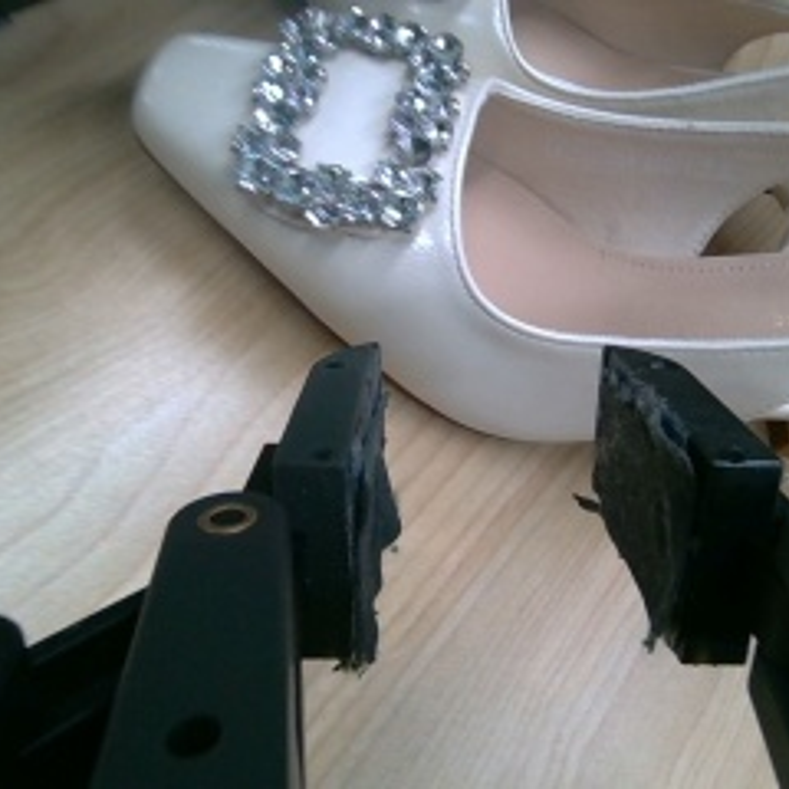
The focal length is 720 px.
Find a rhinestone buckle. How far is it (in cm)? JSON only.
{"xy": [320, 195], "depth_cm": 13.9}
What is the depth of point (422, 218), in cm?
14.2
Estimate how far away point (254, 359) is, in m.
0.163
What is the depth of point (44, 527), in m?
0.134
